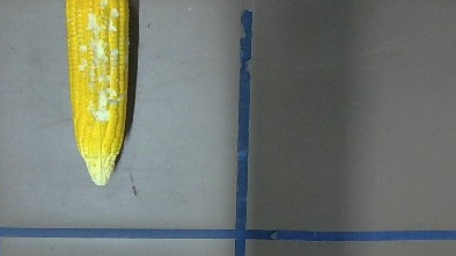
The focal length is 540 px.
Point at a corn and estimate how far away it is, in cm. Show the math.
Position in the image: (97, 11)
Edge pixels: (70, 79), (126, 79)
Size in pixels = 126 - 70 = 56 px
Physical size ≈ 4.6 cm
Depth = focal length × physical size / size in pixels = 540 × 4.6 / 56 = 44.4 cm
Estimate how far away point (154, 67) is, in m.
0.491
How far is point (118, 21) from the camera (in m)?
0.436
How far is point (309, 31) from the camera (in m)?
0.483
